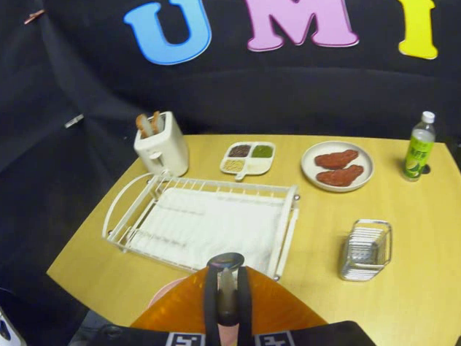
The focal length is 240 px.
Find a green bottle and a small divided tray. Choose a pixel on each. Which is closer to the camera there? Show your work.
Green bottle: at (419, 150), depth ≈ 45.3 cm
Small divided tray: at (248, 159), depth ≈ 73.1 cm
Comparison: 45.3 < 73.1
Closer: green bottle
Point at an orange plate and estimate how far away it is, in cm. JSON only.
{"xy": [187, 311], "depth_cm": 8.8}
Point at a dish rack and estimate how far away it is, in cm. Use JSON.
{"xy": [202, 223], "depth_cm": 55.9}
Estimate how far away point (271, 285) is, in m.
0.113
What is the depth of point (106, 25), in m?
0.666
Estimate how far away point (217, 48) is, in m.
0.694
